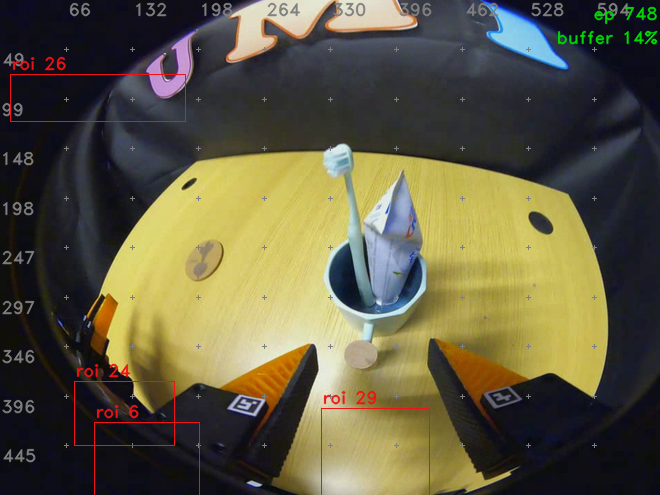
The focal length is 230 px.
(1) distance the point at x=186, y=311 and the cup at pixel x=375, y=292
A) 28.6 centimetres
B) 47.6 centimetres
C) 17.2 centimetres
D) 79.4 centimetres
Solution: A)
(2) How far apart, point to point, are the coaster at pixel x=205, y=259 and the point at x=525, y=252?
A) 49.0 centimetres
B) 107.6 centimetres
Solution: A)
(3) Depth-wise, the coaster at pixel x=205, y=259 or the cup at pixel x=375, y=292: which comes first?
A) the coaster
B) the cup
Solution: B)
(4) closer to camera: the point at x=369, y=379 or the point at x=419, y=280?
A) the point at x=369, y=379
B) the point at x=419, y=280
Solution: B)
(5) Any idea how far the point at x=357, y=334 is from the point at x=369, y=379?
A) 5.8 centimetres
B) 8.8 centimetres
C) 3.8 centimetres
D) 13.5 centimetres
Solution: A)
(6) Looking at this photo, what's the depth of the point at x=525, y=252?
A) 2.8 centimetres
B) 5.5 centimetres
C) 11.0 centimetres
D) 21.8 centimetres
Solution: D)
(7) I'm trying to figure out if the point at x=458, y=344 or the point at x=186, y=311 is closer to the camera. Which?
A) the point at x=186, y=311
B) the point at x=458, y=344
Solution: B)
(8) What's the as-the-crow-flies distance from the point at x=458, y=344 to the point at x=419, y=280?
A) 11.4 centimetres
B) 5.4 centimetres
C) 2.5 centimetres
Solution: A)
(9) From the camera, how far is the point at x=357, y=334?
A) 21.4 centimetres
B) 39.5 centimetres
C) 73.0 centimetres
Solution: A)
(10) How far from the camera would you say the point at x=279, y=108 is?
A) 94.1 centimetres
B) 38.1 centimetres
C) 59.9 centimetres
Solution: B)
